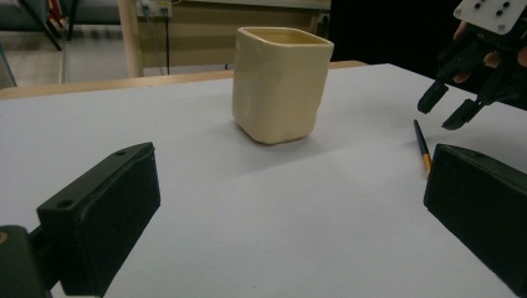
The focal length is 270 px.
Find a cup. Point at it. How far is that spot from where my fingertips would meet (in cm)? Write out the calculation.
Where the fingertips would meet: at (287, 153), depth ≈ 11.2 cm
Cup: at (282, 54), depth ≈ 24.4 cm
Ahead = object depth − fingertip depth = 24.4 − 11.2 = 13.2 cm
Right of the fingertips ≈ 0.8 cm
Down from the fingertips ≈ -8.8 cm
Total distance = √(ahead² + right² + down²) = √(13.2² + 0.8² + (-8.8)²) = 15.9 cm
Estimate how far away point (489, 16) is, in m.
0.250
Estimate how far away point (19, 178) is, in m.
0.226
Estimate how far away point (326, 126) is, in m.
0.367
